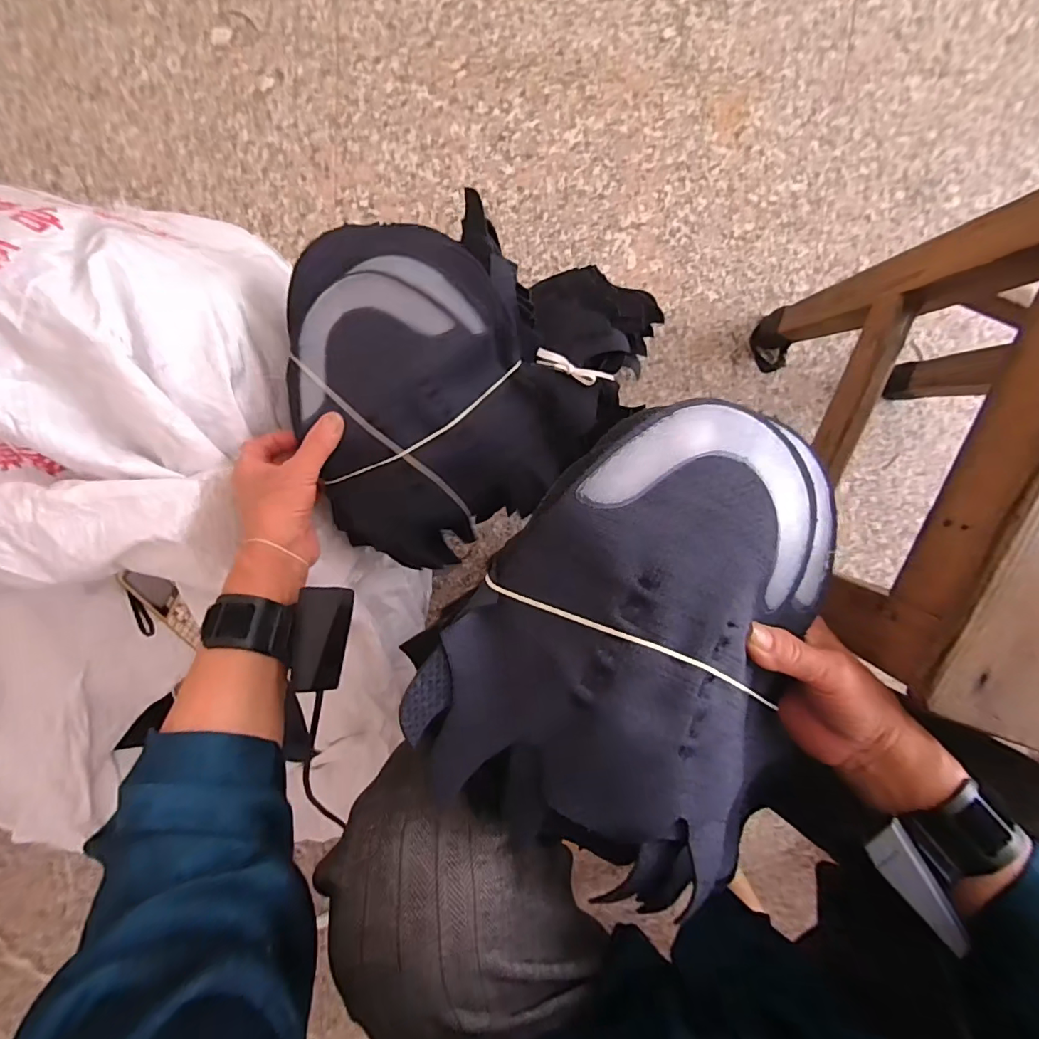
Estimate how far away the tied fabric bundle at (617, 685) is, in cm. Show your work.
Endpoints: (781, 423), (518, 840)
Actual size ≈ 26.2 cm
Apparent size = sqrt((781 - 518)^2 + (840 - 423)^2) = 493 px
Focal length ≈ 490 px
Depth = focal length * actual size / apparent size = 490 * 26.2 / 493 = 26.0 cm
